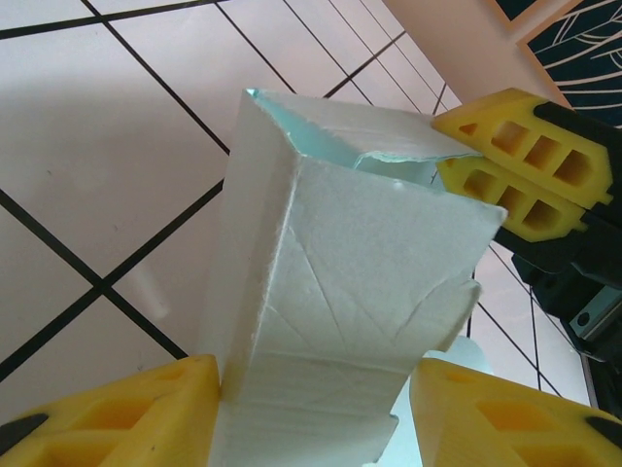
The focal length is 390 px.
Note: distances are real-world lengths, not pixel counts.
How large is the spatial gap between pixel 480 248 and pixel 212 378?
0.067m

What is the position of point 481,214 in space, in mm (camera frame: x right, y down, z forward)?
(36, -4, 80)

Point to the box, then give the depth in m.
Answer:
(340, 283), 0.082 m

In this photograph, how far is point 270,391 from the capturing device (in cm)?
9.1

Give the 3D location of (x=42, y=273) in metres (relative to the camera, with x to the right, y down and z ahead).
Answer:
(-0.087, 0.012, 0.124)

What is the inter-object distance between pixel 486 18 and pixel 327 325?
66.3 centimetres

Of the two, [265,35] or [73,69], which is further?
[265,35]

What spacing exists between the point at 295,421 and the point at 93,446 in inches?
1.98

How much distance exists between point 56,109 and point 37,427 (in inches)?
5.37

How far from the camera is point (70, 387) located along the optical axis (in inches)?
4.57

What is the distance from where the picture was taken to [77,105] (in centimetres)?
16.0

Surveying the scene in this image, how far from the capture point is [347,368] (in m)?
0.092

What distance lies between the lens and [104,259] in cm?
14.0

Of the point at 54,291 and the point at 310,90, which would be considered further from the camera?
the point at 310,90

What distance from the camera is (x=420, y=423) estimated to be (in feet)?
0.288

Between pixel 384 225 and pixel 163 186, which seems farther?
pixel 163 186

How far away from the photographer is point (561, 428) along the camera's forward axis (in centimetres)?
6.2

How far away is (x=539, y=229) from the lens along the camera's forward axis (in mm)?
140
